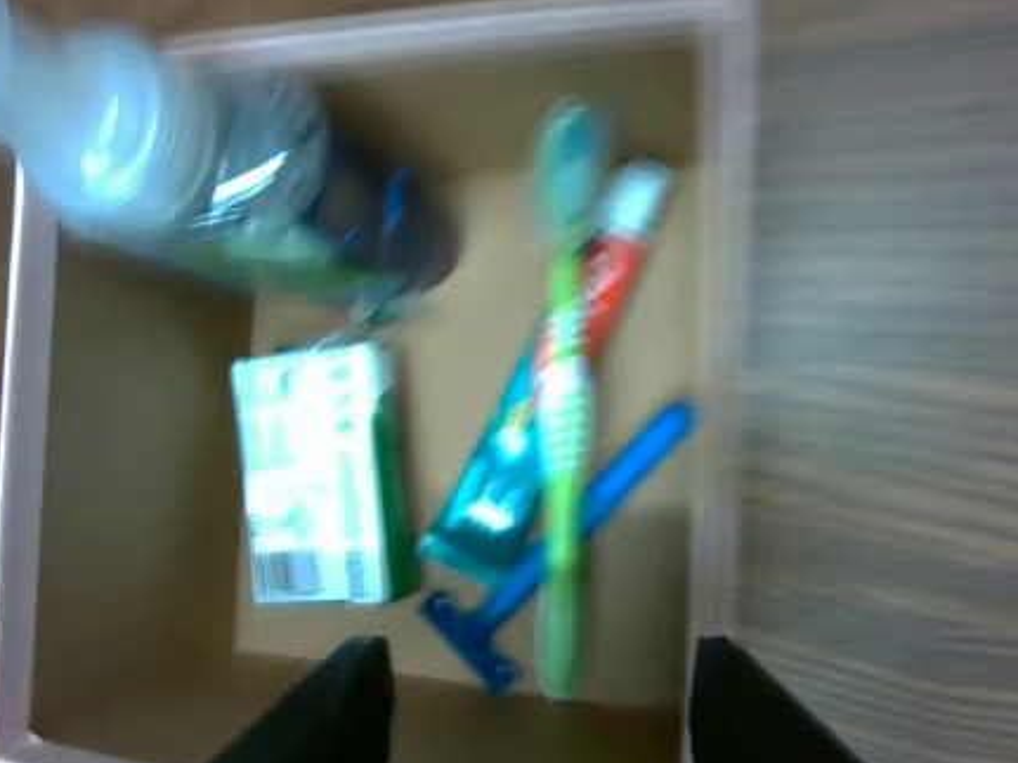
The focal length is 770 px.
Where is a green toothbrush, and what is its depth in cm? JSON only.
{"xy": [572, 135], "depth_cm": 19.6}
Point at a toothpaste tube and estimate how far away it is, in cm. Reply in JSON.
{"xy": [473, 542], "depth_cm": 25.8}
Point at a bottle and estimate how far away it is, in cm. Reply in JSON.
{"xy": [194, 168], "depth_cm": 17.6}
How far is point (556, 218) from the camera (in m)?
0.20
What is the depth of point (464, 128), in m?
0.22
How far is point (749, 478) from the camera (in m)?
0.25
